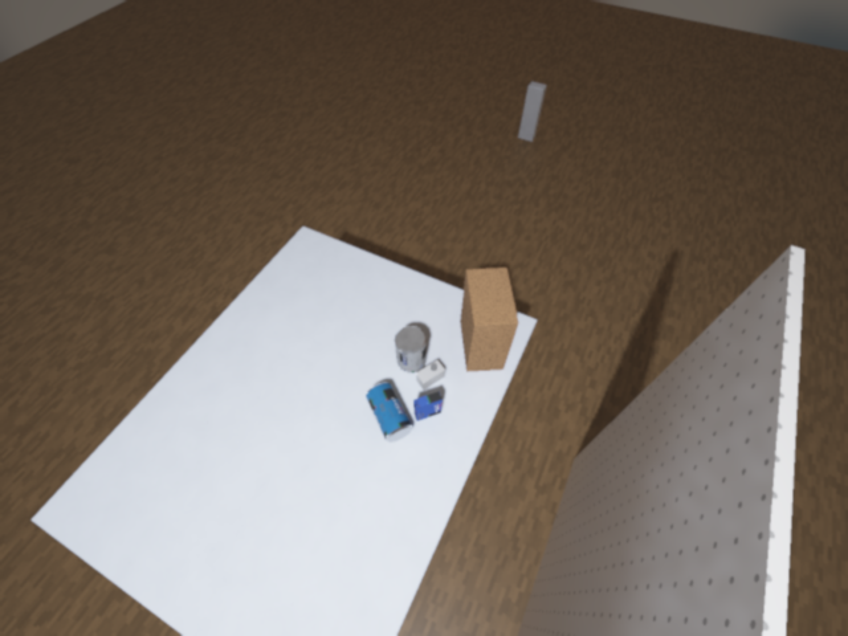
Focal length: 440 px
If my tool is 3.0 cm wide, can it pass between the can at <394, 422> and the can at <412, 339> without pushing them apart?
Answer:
yes
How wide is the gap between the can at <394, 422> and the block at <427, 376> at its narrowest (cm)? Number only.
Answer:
6.3
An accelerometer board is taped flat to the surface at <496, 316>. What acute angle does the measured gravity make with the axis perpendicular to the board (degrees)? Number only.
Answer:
0
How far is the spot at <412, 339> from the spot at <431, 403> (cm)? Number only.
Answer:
15.2
